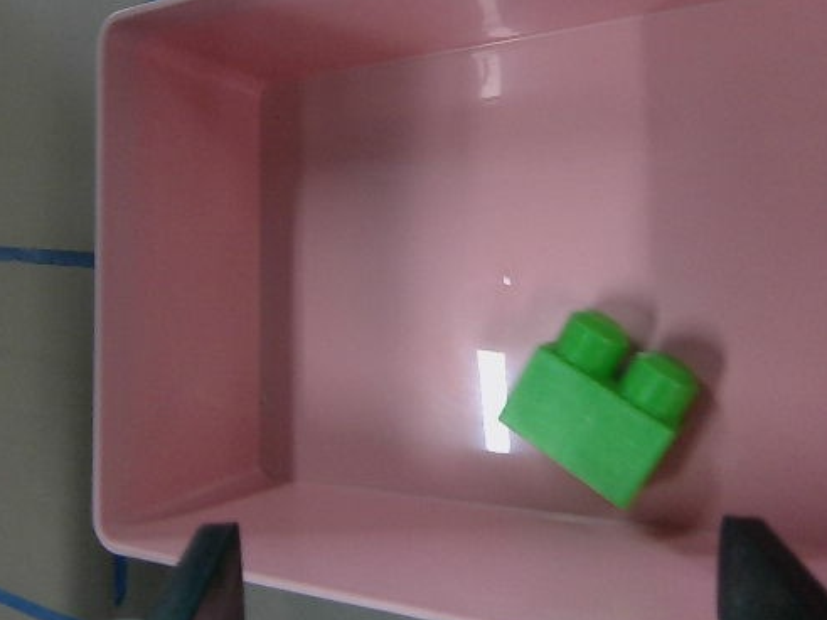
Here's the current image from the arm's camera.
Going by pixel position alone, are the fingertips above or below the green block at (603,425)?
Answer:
below
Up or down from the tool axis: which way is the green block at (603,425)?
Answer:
down
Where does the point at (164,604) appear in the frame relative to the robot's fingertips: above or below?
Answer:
below
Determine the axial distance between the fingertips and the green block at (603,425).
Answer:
approx. 0.150 metres
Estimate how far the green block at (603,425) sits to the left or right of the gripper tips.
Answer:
0.062 metres to the right
